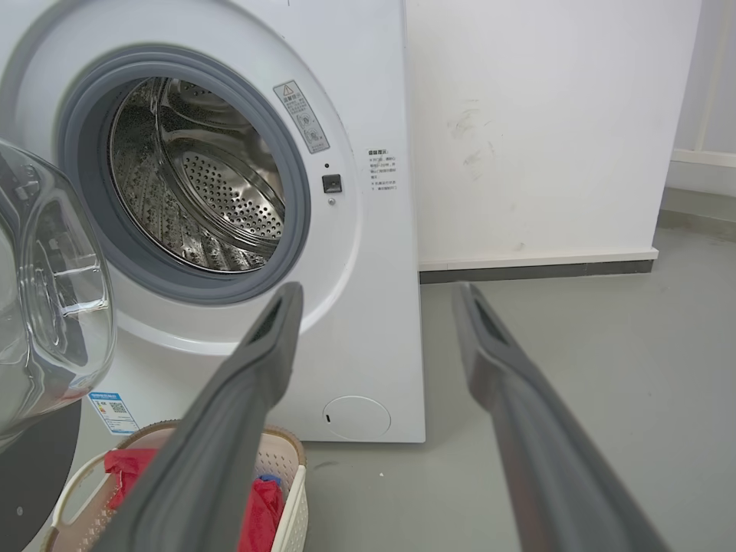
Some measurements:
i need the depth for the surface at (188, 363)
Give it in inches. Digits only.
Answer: 24.2
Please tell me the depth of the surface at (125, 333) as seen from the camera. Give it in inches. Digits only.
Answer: 23.4
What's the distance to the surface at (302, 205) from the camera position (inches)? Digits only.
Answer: 19.0
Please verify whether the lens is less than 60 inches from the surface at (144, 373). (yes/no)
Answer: Yes.
